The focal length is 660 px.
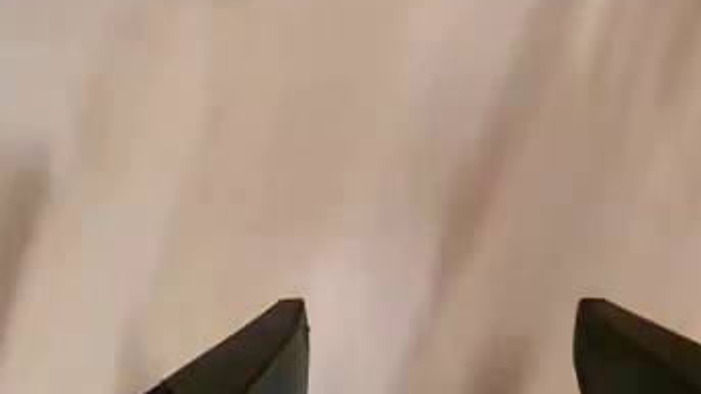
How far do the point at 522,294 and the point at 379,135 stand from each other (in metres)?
0.067

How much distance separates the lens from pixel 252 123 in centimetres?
20.9

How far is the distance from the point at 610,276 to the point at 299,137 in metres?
0.106

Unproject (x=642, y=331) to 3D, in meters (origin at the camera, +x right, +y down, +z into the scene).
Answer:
(0.040, 0.019, 0.088)

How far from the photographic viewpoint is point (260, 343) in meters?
0.086

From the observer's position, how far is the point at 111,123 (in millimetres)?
213

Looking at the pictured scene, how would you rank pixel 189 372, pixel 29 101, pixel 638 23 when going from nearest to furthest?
1. pixel 189 372
2. pixel 638 23
3. pixel 29 101

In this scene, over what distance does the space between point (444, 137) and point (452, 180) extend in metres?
0.013

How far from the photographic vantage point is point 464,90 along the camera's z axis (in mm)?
201

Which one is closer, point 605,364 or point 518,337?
point 605,364

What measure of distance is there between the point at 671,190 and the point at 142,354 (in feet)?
0.578

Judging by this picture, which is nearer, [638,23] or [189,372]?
[189,372]

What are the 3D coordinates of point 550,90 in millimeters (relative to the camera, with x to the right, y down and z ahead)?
(61, -32, 199)

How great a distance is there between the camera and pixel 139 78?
0.692 ft

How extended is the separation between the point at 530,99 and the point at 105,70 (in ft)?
0.432

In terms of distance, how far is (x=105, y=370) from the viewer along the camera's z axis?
0.727ft

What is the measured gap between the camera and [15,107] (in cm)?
21.5

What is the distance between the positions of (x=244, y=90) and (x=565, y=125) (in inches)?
3.90

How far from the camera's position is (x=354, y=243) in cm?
20.9

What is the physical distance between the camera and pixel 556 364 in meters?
0.207

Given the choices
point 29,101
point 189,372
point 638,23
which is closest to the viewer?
point 189,372

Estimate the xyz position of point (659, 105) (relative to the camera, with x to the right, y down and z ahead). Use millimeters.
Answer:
(94, -28, 196)
